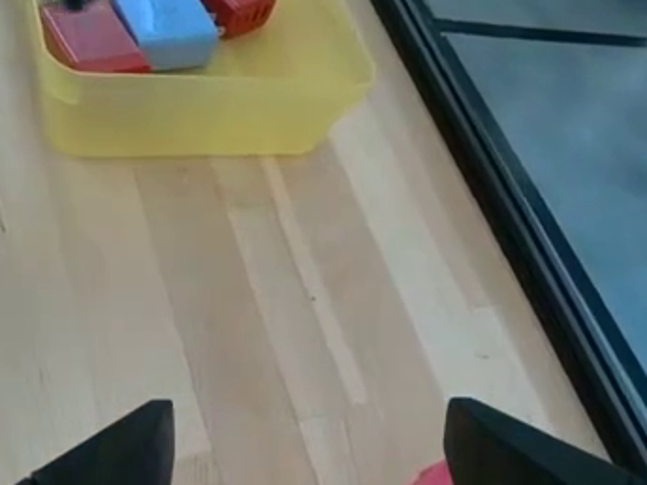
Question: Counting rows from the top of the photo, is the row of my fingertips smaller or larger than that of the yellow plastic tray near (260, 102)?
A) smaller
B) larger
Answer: B

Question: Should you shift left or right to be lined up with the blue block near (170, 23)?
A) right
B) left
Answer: B

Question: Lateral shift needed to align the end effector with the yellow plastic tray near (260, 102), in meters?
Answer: Left: 0.011 meters.

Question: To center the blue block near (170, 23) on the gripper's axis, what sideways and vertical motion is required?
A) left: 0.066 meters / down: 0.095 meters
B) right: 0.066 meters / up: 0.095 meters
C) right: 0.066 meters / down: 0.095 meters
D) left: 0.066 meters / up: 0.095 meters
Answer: D

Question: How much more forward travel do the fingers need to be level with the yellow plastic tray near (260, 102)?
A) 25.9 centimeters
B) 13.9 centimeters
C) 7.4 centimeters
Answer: A

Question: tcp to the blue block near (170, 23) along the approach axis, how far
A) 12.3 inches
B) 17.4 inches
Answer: A

